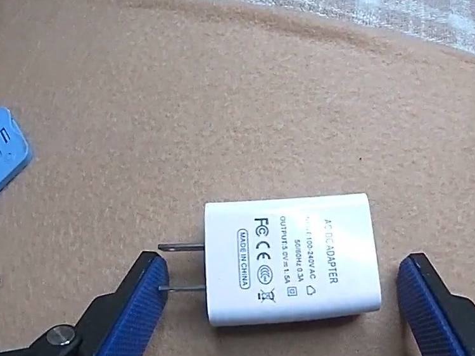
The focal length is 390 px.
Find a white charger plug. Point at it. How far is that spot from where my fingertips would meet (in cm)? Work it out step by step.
Where the fingertips would meet: at (284, 263), depth ~ 12.9 cm
White charger plug: at (280, 259), depth ~ 9.9 cm
Ahead = object depth - fingertip depth = 9.9 - 12.9 = -3.0 cm
Right of the fingertips ~ -0.1 cm
Down from the fingertips ~ -1.0 cm
Distance = sqrt(ahead**2 + right**2 + down**2) = sqrt((-3.0)**2 + (-0.1)**2 + (-1.0)**2) = 3.2 cm
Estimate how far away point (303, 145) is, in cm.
13.8
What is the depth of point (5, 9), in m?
0.18
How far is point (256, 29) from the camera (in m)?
0.16
